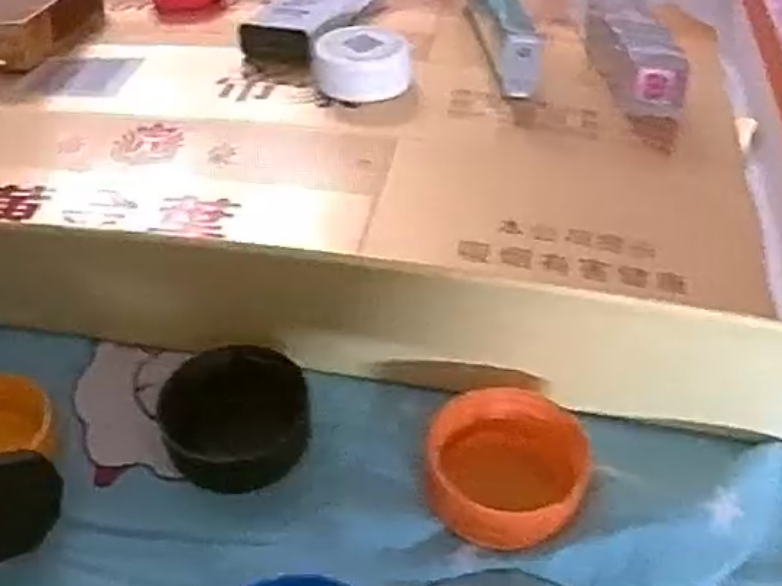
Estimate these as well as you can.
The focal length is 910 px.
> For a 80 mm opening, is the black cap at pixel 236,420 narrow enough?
Yes.
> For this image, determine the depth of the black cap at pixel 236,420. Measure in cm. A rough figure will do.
The camera is 18 cm from the black cap at pixel 236,420.
